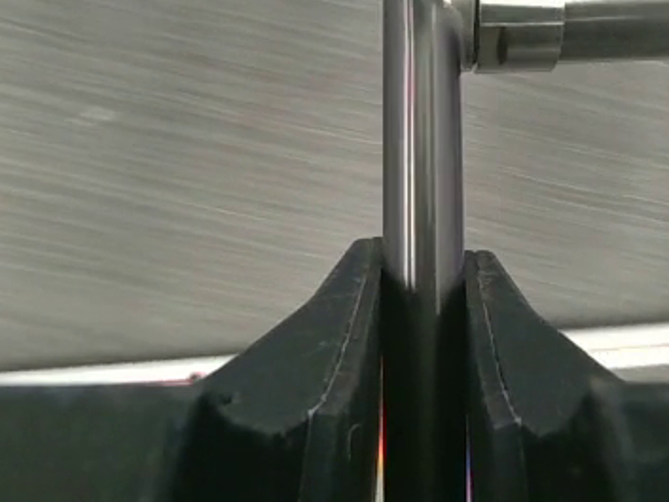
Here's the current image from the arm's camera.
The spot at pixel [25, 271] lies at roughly 537 mm from the camera.
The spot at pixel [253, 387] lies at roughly 80 mm from the camera.
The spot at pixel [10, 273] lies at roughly 539 mm from the camera.
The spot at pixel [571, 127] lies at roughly 485 mm from the camera.
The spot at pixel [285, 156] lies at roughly 512 mm from the camera.
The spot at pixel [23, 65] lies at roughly 538 mm from the camera.
